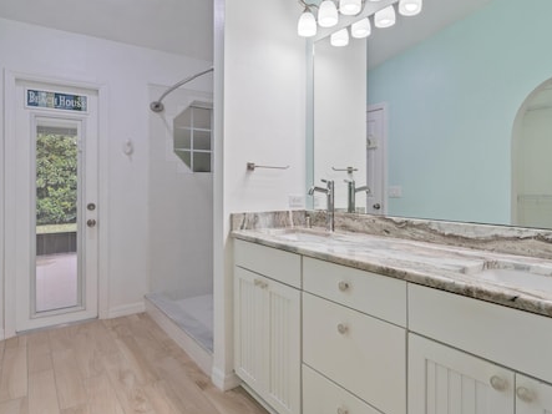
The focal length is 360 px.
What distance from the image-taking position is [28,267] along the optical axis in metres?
2.99

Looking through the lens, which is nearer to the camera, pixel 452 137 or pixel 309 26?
pixel 452 137

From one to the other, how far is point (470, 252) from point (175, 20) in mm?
2779

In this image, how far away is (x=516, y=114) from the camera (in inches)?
52.7

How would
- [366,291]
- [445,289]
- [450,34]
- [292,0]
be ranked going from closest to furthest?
[445,289] < [366,291] < [450,34] < [292,0]

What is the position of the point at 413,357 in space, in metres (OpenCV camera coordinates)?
(0.41, 0.44, 1.08)

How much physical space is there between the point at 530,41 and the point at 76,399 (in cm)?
273

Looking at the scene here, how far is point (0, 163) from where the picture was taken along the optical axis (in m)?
2.81

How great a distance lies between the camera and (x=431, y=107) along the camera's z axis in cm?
164

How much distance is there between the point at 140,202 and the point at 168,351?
1391 mm

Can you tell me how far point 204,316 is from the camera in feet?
10.3

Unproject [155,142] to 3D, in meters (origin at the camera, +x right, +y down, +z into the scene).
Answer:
(-1.15, -0.62, 3.44)

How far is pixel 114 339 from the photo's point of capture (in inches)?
112

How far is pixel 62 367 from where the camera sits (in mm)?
2435

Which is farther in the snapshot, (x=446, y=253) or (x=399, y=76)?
(x=399, y=76)

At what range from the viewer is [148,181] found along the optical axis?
3435 millimetres

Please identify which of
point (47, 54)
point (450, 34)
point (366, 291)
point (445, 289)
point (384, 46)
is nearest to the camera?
point (445, 289)

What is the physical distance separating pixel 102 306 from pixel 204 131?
188 cm

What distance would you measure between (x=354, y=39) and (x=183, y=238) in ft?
8.11

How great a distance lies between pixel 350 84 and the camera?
209cm

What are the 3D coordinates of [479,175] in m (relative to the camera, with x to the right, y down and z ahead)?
(0.85, -0.13, 1.48)

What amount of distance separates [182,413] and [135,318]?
5.13 feet

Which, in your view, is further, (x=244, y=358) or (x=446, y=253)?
(x=244, y=358)
